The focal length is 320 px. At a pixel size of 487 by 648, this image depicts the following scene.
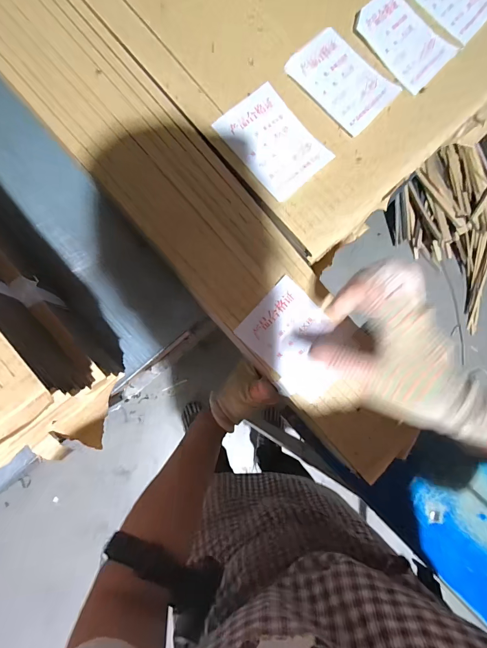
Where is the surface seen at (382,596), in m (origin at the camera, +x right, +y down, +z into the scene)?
(0.103, 0.203, 0.240)

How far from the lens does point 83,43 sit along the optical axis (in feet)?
1.04

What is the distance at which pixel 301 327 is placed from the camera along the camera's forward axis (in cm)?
32.0

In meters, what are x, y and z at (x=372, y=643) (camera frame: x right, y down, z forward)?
(0.087, 0.214, 0.216)

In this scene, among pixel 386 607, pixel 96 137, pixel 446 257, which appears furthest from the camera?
pixel 446 257

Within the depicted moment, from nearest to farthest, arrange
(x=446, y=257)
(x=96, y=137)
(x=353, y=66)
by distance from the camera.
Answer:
(x=96, y=137) → (x=353, y=66) → (x=446, y=257)

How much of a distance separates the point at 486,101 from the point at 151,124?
392 millimetres

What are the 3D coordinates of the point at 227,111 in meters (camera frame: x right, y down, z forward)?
(-0.016, -0.217, 0.329)

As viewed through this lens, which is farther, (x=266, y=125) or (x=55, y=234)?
(x=55, y=234)

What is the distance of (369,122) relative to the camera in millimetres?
343

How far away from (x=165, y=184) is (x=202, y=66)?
0.13 meters

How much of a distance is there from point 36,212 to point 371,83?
1.325 ft

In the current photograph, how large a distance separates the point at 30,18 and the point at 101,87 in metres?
0.10

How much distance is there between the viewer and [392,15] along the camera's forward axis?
1.189ft

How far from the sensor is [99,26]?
0.32 metres

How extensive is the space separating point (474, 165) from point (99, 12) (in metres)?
1.53

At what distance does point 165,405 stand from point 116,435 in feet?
0.67

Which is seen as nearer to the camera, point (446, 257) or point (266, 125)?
point (266, 125)

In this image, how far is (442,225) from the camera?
4.531ft

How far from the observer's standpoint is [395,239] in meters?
1.44

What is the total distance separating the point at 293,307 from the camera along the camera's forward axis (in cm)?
32.0

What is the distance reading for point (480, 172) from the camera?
4.401ft

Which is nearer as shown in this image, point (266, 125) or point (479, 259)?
point (266, 125)
